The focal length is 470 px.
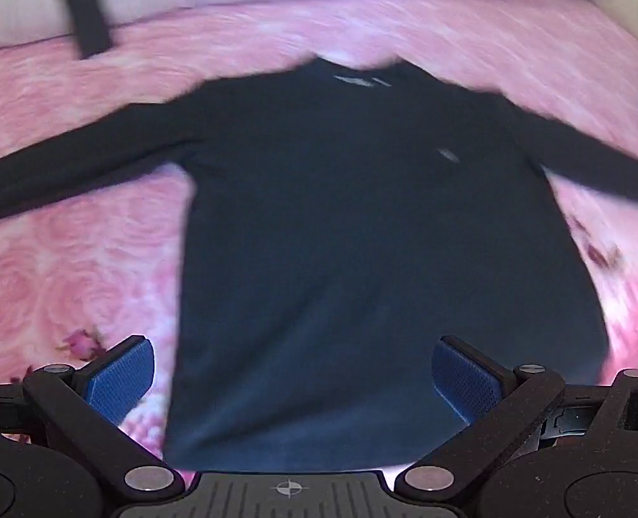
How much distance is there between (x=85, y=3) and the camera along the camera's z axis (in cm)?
68.8

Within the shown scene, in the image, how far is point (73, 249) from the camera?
1.542ft

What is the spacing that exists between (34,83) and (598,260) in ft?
2.897

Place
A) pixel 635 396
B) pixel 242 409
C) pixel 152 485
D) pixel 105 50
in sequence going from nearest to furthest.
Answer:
1. pixel 152 485
2. pixel 635 396
3. pixel 242 409
4. pixel 105 50

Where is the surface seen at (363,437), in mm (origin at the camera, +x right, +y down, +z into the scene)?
(40, 150, 384)

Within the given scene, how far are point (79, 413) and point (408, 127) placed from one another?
0.629m

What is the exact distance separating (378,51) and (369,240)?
1.496 ft

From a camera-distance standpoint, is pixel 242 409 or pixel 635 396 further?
pixel 242 409

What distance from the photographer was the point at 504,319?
47.3cm

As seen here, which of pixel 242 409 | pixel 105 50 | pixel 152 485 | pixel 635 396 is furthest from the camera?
pixel 105 50

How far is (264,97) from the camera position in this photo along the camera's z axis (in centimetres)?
65.0

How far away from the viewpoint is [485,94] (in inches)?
28.40

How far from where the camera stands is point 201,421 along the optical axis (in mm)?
370

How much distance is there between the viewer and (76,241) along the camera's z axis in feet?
1.565

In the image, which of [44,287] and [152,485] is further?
[44,287]

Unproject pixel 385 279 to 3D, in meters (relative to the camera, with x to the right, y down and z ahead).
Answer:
(0.068, 0.021, 0.485)

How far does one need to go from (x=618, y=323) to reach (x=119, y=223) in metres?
0.597

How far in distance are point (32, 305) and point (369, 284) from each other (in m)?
0.341

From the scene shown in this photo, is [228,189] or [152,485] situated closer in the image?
[152,485]

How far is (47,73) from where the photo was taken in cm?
66.7

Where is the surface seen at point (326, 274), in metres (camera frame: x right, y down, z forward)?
(0.008, 0.016, 0.480)

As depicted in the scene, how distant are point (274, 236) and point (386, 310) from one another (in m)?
0.141

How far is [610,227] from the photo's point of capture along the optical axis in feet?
1.909
